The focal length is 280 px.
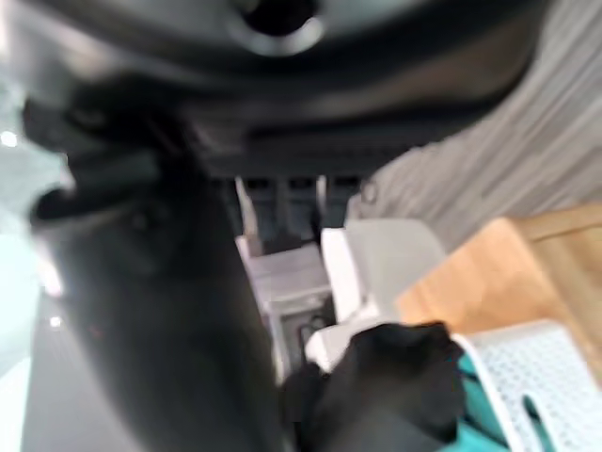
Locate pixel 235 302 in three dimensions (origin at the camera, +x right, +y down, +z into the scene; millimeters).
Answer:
(-18, 19, 79)

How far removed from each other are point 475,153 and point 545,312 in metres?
0.805

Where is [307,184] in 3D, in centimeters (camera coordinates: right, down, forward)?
(0.3, -1.9, 10.3)

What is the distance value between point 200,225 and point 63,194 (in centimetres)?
2.7

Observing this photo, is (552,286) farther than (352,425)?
Yes

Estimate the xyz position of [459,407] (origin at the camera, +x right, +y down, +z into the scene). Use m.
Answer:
(0.060, 0.065, 0.107)

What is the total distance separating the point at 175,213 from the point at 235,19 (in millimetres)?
39

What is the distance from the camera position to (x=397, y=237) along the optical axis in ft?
3.637

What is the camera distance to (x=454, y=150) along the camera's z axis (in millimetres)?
1073

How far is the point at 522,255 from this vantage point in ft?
1.264

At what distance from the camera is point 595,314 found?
13.14 inches

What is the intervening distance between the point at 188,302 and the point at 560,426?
41.6 cm

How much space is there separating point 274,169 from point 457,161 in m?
1.184

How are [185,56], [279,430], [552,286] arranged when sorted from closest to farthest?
[185,56] < [279,430] < [552,286]

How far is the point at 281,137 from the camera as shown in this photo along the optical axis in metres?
0.068

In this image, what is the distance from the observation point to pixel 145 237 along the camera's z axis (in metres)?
0.061

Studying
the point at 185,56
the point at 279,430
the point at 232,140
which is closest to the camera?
the point at 185,56

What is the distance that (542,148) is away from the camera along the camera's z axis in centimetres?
79.8

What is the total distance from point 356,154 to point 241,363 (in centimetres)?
6.7

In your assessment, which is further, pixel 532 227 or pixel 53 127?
pixel 532 227

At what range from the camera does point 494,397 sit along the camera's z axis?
289 millimetres

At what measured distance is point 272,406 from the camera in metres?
0.093

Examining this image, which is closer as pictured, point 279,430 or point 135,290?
point 135,290
